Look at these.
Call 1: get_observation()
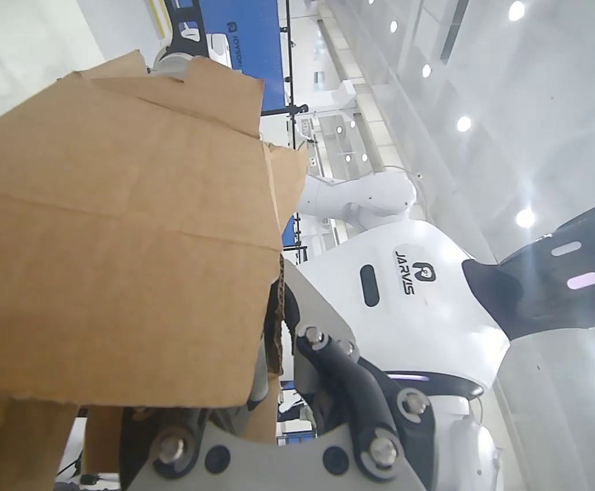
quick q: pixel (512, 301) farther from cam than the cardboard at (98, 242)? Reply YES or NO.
YES
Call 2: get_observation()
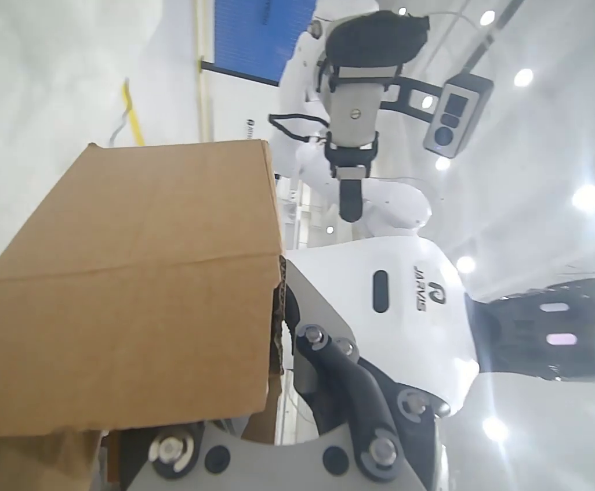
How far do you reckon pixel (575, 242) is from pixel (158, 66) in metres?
4.94 metres
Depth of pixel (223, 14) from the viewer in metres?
2.68 metres
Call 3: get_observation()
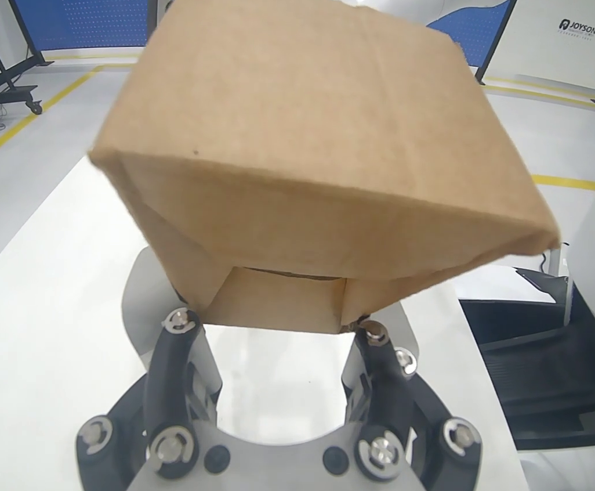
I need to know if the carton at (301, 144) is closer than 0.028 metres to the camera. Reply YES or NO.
NO
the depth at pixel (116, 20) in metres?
2.47 metres
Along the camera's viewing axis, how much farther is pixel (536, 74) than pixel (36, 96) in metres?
0.85 metres
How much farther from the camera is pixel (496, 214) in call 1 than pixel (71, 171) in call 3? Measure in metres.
4.00 metres
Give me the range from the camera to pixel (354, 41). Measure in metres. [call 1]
6.67 metres
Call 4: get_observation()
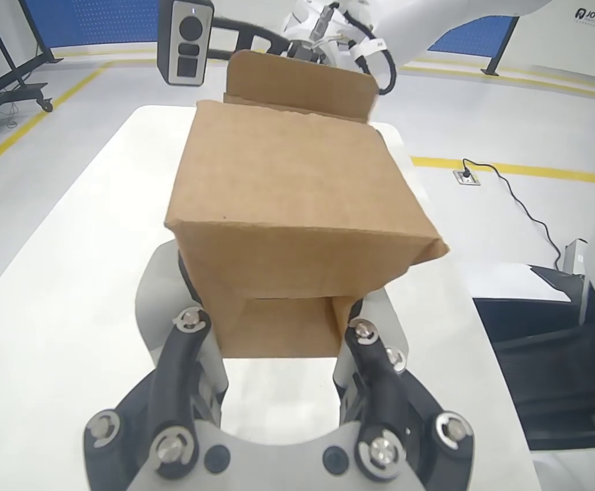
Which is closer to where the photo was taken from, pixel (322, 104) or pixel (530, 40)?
pixel (322, 104)
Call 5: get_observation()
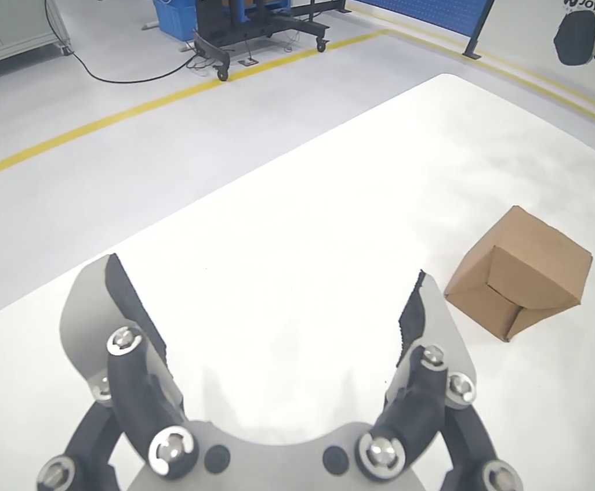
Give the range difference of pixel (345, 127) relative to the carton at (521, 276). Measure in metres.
0.24 metres
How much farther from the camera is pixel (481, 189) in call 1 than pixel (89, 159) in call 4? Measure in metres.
3.09 metres
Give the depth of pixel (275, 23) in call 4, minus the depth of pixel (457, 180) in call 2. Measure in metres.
-2.42 metres
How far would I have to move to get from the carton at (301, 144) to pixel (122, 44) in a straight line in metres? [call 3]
3.67 metres
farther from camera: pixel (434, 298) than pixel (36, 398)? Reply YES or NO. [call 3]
YES
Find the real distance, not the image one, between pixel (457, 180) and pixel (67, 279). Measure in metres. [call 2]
5.79 metres
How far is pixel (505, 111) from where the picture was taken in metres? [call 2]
4.42 metres
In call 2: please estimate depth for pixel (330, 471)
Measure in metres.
0.05 metres
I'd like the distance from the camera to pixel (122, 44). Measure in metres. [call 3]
2.62 metres
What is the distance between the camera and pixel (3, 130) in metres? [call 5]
1.39 metres
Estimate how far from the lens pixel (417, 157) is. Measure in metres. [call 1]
5.64 metres
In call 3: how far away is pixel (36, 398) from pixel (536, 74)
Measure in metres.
4.32 metres
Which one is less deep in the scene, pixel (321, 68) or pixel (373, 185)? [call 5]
pixel (373, 185)
